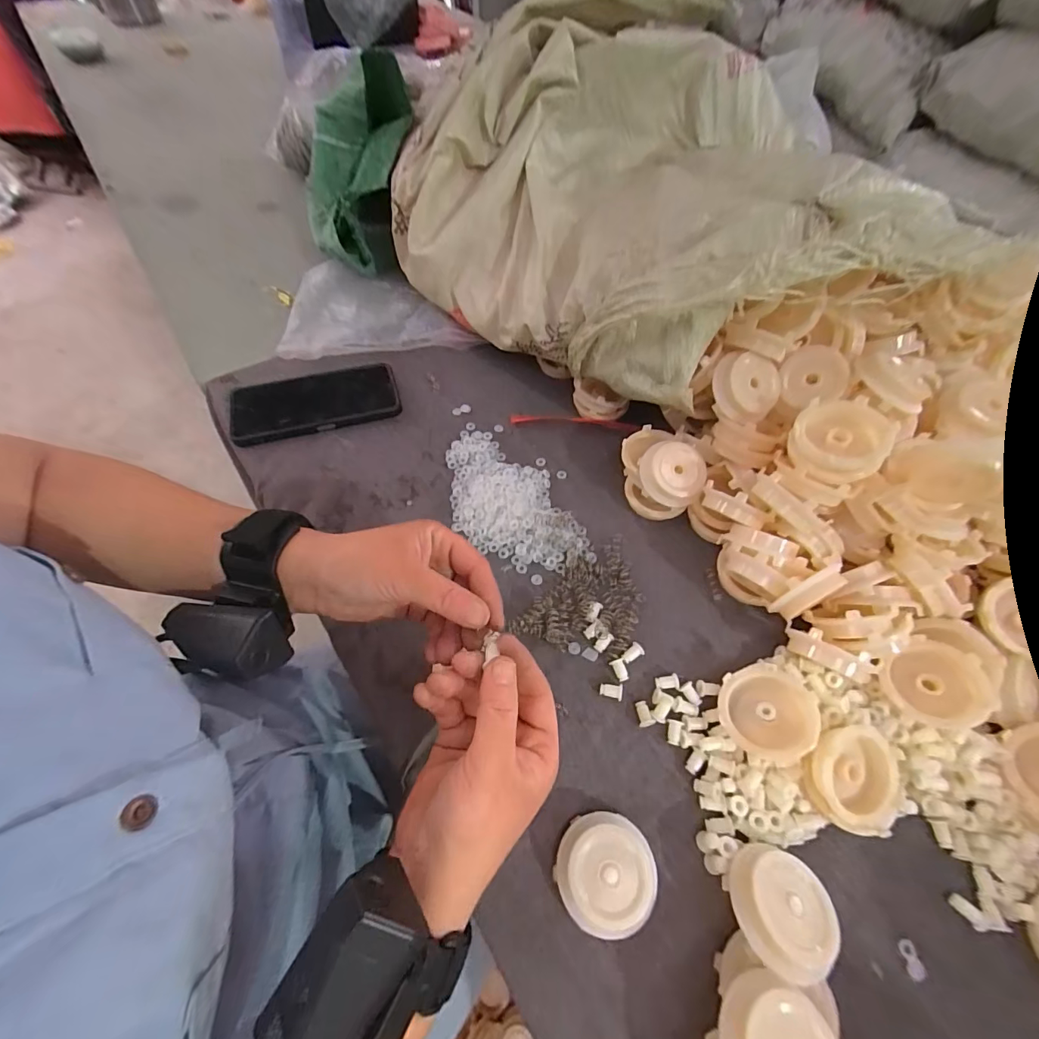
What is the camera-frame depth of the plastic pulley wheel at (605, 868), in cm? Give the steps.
Opposite edges: (605, 810), (605, 940)
True size across the view ≈ 7.7 cm
Size in the image = 940 - 810 = 130 px
Focal length ≈ 440 px
Distance from the camera = focal length * true size / size in the image = 440 * 7.7 / 130 = 26.1 cm
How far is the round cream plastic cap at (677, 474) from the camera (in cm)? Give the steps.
Opposite edges: (672, 439), (672, 508)
True size across the view ≈ 6.0 cm
Size in the image = 508 - 439 = 69 px
Distance from the camera = focal length * true size / size in the image = 440 * 6.0 / 69 = 38.3 cm
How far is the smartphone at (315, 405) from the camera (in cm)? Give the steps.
Opposite edges: (229, 419), (397, 386)
True size across the view ≈ 17.6 cm
Size in the image = sqrt((397 - 229)^2 + (419 - 386)^2) = 171 px
Distance from the camera = focal length * true size / size in the image = 440 * 17.6 / 171 = 45.3 cm
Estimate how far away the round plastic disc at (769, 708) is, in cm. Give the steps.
Opposite edges: (771, 664), (772, 764)
True size across the view ≈ 6.9 cm
Size in the image = sqrt((772 - 771)^2 + (764 - 664)^2) = 100 px
Distance from the camera = focal length * true size / size in the image = 440 * 6.9 / 100 = 30.4 cm
